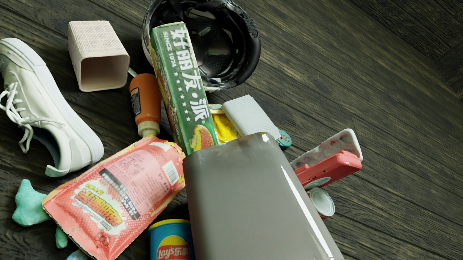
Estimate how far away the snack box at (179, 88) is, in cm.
61.5
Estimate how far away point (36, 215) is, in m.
0.444
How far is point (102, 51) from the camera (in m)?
0.598
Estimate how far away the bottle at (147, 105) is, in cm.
65.5
